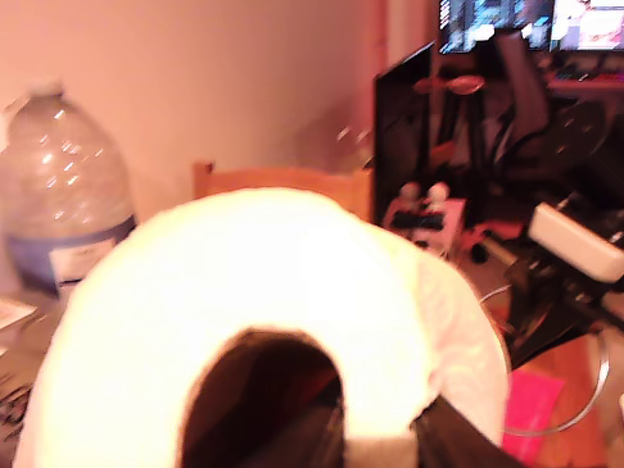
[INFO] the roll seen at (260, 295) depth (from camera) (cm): 10
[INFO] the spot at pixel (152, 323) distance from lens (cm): 10
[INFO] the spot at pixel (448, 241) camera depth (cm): 223
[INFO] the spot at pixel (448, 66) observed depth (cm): 342
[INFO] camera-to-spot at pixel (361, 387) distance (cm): 10
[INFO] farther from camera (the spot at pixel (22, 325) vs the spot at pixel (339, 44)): spot at pixel (339, 44)
